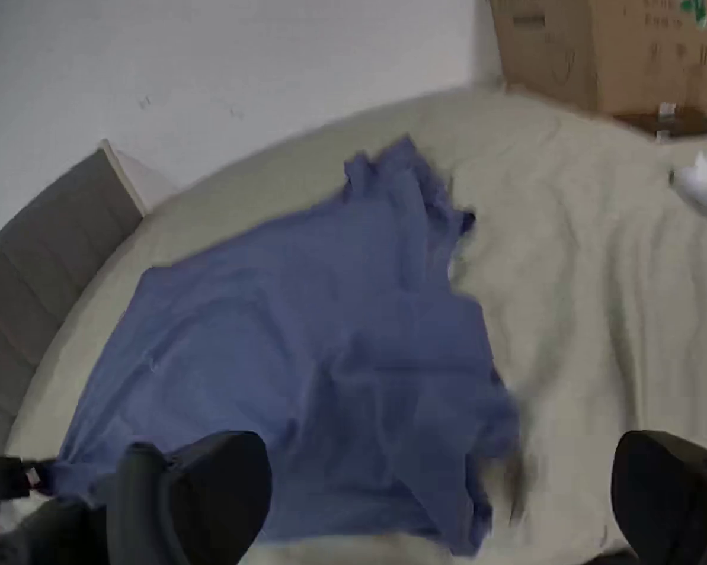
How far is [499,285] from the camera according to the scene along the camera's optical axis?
0.272 m

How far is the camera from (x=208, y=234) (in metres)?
0.653

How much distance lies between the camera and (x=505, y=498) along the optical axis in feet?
0.495

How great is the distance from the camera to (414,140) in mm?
632

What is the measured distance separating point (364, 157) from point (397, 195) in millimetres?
156

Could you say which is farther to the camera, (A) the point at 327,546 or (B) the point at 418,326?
(B) the point at 418,326

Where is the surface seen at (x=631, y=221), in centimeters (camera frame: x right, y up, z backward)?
(28.2, 6.6, -26.0)

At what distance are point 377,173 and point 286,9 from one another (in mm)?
851

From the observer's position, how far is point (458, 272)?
0.305 m

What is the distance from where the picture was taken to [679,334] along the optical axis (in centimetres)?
16.0

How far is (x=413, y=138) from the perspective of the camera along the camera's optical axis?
0.645 meters

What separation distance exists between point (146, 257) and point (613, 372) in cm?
91.8

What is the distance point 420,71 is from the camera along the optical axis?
0.983 metres

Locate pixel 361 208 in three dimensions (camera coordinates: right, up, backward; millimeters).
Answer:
(8, 94, -425)

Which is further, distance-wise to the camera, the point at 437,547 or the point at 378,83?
the point at 378,83

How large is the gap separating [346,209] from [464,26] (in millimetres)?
931

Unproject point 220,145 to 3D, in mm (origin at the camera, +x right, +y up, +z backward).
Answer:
(-523, 503, -1169)

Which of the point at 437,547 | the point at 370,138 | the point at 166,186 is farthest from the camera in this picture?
the point at 166,186

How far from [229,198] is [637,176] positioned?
2.728ft

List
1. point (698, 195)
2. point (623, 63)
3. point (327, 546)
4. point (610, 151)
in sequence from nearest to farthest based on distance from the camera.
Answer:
point (327, 546), point (698, 195), point (610, 151), point (623, 63)

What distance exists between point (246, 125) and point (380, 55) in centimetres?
52.3

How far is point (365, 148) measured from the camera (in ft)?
2.286

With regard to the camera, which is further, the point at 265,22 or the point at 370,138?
the point at 265,22
